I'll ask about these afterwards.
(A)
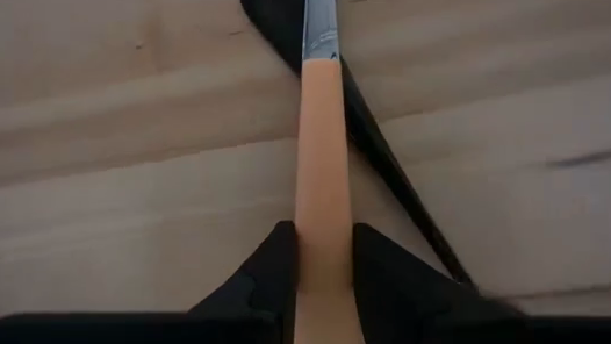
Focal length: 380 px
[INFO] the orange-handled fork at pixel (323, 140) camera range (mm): 97
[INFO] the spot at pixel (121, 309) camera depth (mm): 112
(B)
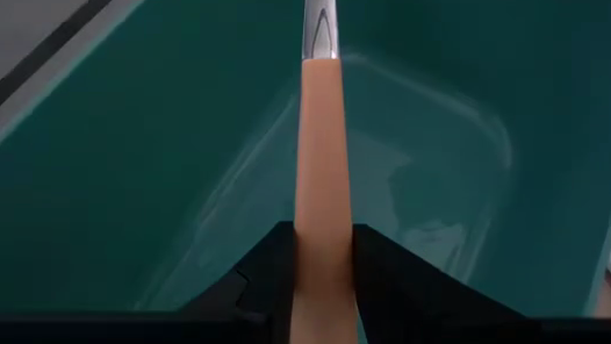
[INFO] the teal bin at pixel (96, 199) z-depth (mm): 138
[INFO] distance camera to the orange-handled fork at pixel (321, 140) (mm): 105
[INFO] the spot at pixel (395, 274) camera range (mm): 73
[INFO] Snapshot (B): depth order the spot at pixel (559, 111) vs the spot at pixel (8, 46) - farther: spot at pixel (8, 46)
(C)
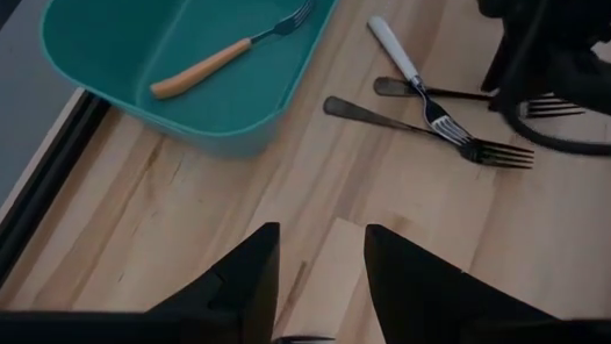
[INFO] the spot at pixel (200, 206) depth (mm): 355
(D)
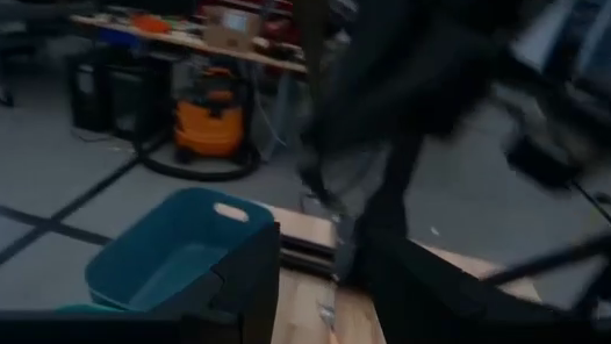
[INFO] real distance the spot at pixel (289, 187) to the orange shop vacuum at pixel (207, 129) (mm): 704
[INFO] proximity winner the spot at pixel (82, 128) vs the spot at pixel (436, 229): spot at pixel (436, 229)
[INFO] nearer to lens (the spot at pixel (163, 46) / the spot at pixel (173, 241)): spot at pixel (173, 241)
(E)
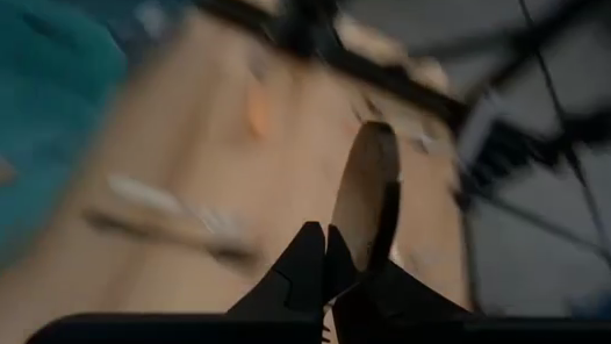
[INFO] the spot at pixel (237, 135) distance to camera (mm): 561
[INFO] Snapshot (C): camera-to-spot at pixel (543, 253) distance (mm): 363
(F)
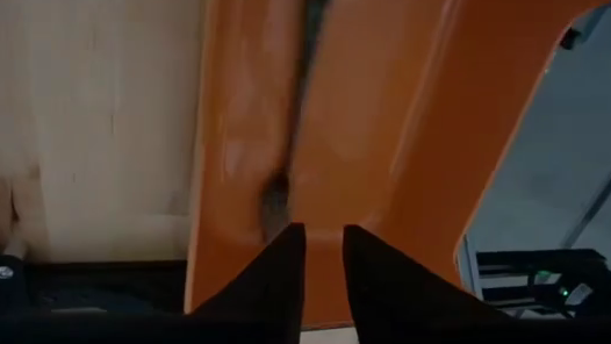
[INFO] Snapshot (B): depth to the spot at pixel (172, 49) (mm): 141
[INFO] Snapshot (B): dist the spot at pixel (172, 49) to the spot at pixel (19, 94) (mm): 1378
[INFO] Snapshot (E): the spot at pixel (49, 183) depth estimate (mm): 413
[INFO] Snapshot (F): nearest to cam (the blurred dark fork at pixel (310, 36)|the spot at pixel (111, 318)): spot at pixel (111, 318)
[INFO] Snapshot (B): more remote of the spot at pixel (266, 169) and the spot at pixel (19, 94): spot at pixel (19, 94)
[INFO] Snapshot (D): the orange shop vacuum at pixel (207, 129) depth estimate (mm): 2614
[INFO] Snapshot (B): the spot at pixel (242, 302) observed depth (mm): 61
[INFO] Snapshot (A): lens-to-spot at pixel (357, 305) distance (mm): 93
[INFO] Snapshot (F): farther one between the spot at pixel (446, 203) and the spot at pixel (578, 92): spot at pixel (578, 92)
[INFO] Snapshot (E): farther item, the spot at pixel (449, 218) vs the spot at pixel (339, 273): spot at pixel (449, 218)
